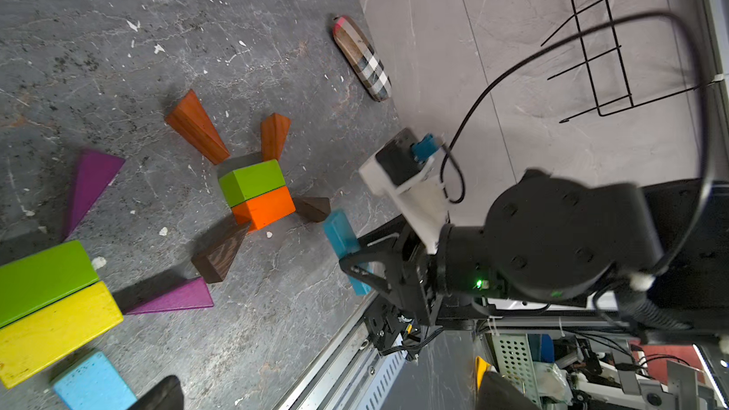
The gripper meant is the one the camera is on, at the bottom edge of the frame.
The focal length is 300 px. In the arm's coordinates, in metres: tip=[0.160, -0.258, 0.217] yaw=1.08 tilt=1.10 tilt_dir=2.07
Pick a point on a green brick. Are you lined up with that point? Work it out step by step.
Green brick: pixel (18, 288)
Spot straight below the gripper: (132, 369)
Gap right in the picture ≈ -0.075 m
Gap up in the picture ≈ 0.043 m
Picture right, in the arm's axes = (cos(yaw), sin(yaw)) = (cos(1.08), sin(1.08)) = (0.471, 0.882)
Picture up, in the arm's axes = (-sin(yaw), cos(yaw)) = (-0.882, 0.471)
Move = gap right * picture right + gap up * picture up = -0.075 * (0.471, 0.882) + 0.043 * (-0.882, 0.471) = (-0.073, -0.046) m
Target = tip + move = (0.160, -0.258) + (-0.073, -0.046) = (0.087, -0.304) m
Length of the move = sqrt((-0.073)^2 + (-0.046)^2) = 0.086 m
Lined up (within 0.02 m)? 0.086 >= 0.02, so no
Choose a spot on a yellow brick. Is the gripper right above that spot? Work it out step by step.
Yellow brick: pixel (48, 332)
Spot straight below the gripper: (132, 369)
Gap right in the picture ≈ -0.056 m
Gap up in the picture ≈ 0.021 m
Picture right, in the arm's axes = (cos(yaw), sin(yaw)) = (cos(1.08), sin(1.08)) = (0.471, 0.882)
Picture up, in the arm's axes = (-sin(yaw), cos(yaw)) = (-0.882, 0.471)
Move = gap right * picture right + gap up * picture up = -0.056 * (0.471, 0.882) + 0.021 * (-0.882, 0.471) = (-0.045, -0.040) m
Target = tip + move = (0.160, -0.258) + (-0.045, -0.040) = (0.115, -0.298) m
Length of the move = sqrt((-0.045)^2 + (-0.040)^2) = 0.060 m
Lined up (within 0.02 m)? 0.060 >= 0.02, so no
